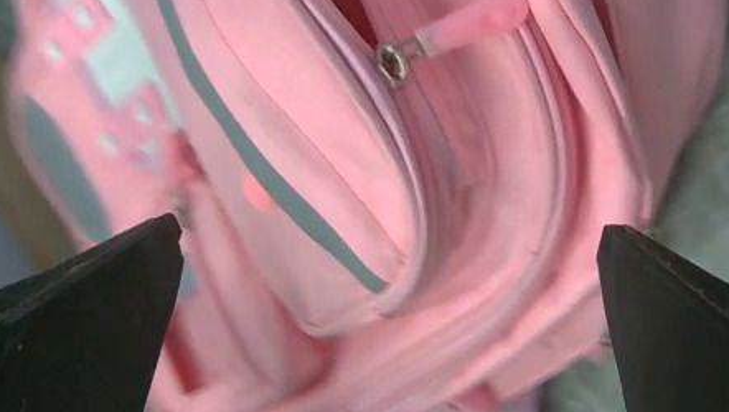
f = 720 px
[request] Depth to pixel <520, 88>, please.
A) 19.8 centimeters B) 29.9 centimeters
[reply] A
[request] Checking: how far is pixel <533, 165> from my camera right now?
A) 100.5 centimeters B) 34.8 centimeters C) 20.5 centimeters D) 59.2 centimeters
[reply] C
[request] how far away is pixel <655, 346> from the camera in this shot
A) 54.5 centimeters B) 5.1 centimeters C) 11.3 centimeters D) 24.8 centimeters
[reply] C
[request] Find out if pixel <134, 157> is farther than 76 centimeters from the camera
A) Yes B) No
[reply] B
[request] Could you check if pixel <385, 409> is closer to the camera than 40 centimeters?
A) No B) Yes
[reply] B
